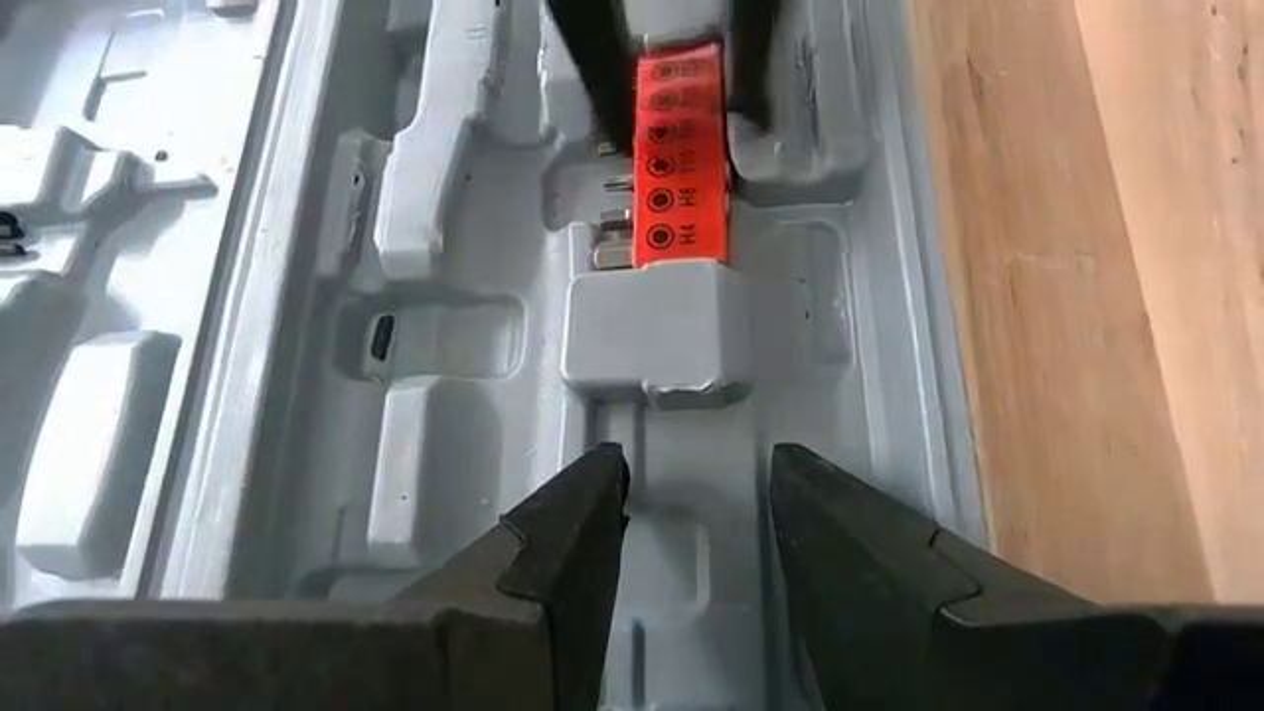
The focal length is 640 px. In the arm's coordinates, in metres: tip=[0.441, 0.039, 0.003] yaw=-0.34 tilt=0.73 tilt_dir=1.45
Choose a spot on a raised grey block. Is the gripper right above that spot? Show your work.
Raised grey block: pixel (652, 324)
Going straight down, the gripper lands at: (696, 473)
Offset right in the picture ≈ -0.005 m
Offset up in the picture ≈ 0.022 m
Picture right, in the arm's axes = (cos(yaw), sin(yaw)) = (cos(-0.34), sin(-0.34)) = (0.943, -0.333)
Picture up, in the arm's axes = (-sin(yaw), cos(yaw)) = (0.333, 0.943)
Move = offset right × picture right + offset up × picture up = -0.005 × (0.943, -0.333) + 0.022 × (0.333, 0.943) = (0.003, 0.022) m
New position = tip + move = (0.441, 0.039) + (0.003, 0.022) = (0.444, 0.061) m
Length of the move = √(0.003² + 0.022²) = 0.022 m
Lined up (within 0.02 m)? 0.022 ≥ 0.02, so no
